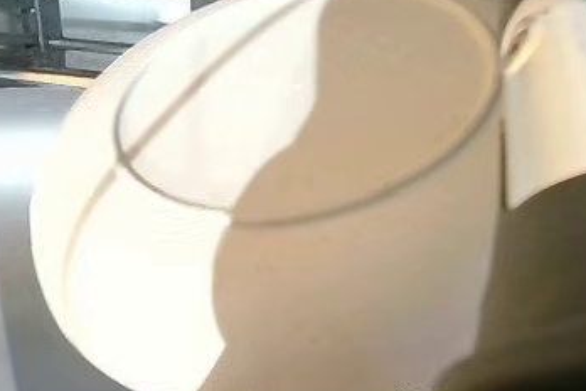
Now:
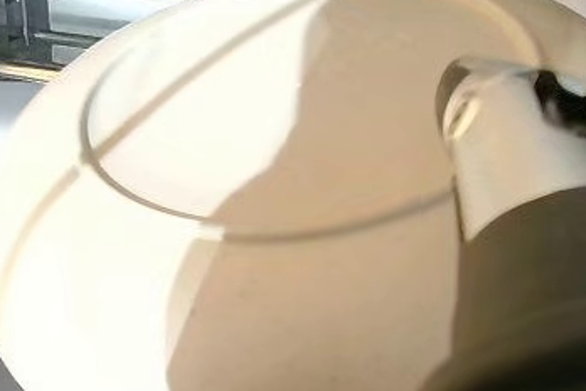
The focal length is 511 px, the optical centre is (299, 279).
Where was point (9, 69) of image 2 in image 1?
[28, 76]
